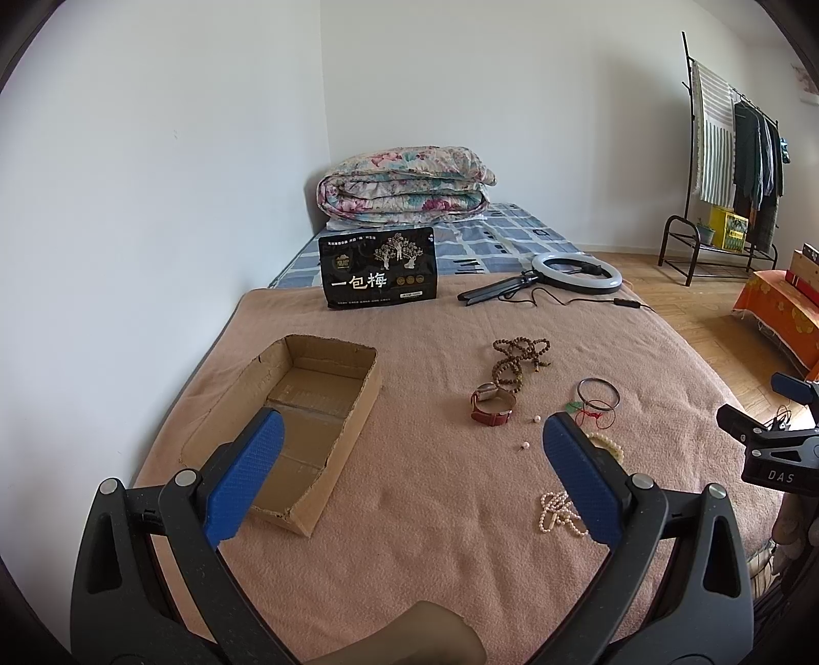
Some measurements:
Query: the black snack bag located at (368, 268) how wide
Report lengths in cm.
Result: 15.4cm
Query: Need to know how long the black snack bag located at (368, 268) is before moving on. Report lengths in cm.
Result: 23.4cm
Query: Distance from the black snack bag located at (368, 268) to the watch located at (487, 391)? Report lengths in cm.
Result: 35.4cm
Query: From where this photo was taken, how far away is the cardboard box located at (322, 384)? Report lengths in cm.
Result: 45.0cm
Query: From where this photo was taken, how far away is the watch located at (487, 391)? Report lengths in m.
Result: 0.404m
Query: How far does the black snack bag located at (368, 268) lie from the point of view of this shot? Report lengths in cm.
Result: 62.8cm
